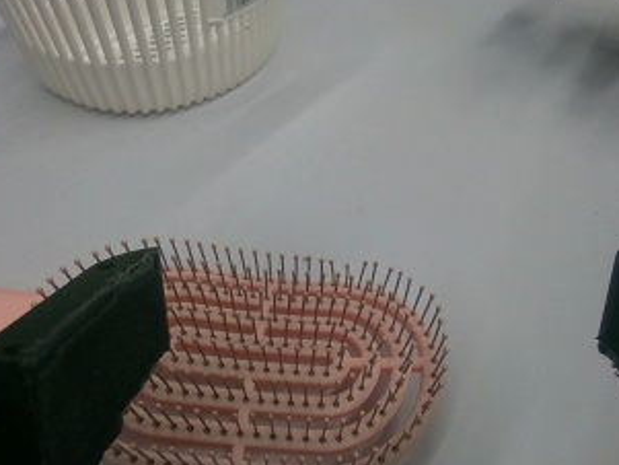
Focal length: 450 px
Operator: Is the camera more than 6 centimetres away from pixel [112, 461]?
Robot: Yes.
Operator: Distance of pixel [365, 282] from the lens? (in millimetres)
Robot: Approx. 186 millimetres.
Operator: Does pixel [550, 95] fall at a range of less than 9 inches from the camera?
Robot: No.
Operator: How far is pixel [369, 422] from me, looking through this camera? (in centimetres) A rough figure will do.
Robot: Approx. 14 centimetres.
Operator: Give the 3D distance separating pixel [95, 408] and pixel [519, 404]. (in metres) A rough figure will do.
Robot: Approx. 0.14 metres.
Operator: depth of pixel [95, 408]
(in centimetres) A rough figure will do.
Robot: Approx. 7 centimetres.
